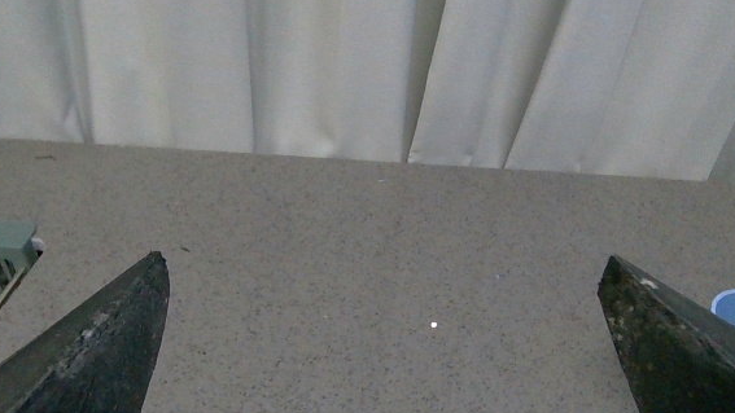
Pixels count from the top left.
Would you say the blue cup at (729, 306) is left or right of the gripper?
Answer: right
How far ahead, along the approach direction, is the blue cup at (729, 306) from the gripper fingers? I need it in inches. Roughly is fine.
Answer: 7
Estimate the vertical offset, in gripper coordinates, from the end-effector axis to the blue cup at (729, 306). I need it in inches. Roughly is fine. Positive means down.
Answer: 7
